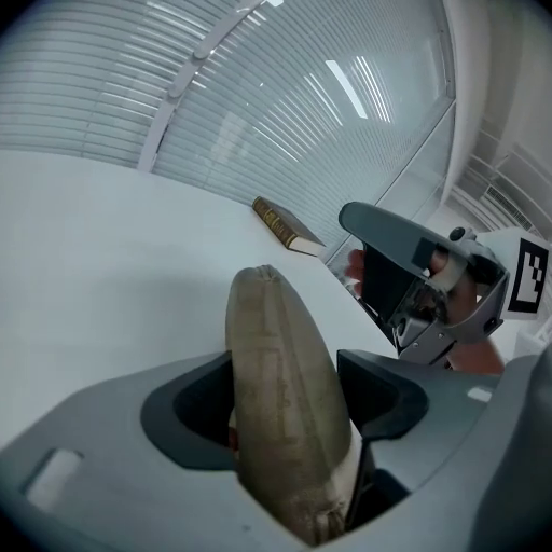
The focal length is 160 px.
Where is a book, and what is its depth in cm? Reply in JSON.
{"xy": [290, 231], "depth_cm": 40.5}
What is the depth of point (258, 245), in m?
0.34
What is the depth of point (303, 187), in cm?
59.0
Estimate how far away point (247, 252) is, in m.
0.29
